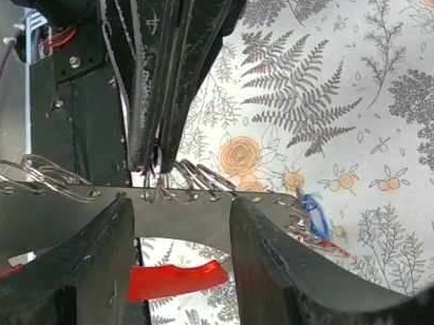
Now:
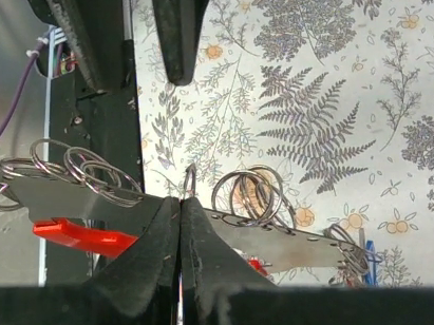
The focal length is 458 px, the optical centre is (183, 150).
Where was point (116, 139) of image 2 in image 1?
[98, 120]
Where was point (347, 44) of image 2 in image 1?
[328, 4]
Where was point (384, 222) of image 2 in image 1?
[375, 179]
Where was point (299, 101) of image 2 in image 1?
[282, 66]
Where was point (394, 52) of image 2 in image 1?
[375, 8]
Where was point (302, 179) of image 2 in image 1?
[289, 144]
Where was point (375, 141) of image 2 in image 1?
[361, 99]
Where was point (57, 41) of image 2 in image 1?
[34, 26]
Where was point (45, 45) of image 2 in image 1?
[22, 31]
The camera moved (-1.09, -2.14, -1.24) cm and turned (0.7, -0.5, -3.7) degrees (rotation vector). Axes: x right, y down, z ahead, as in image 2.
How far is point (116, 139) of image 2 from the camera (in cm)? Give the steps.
Same point in image 1: (98, 120)
Lens distortion: small
Corrected for the turn = (98, 120) rotated by (-0.7, 0.5, 3.7) degrees = (104, 120)
Shift in y = 120 - 139 = -19 px
Pixels from centre = 120 - 150 = -30 px
Depth = (focal length * move down - pixels from centre * move ahead) / shift = (458 * (-2.14) - (-30) * (-1.24)) / (-19) = (-980.12 - 37.2) / (-19) = -1017.32 / (-19) = 53.5 cm
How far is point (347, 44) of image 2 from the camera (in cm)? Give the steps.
Same point in image 1: (328, 4)
Lens distortion: small
Corrected for the turn = (328, 4) rotated by (-0.7, 0.5, 3.7) degrees = (341, 19)
Shift in y = 19 - 44 = -25 px
Pixels from centre = 19 - 150 = -131 px
Depth = (focal length * move down - pixels from centre * move ahead) / shift = (458 * (-2.14) - (-131) * (-1.24)) / (-25) = (-980.12 - 162.44) / (-25) = -1142.56 / (-25) = 45.7 cm
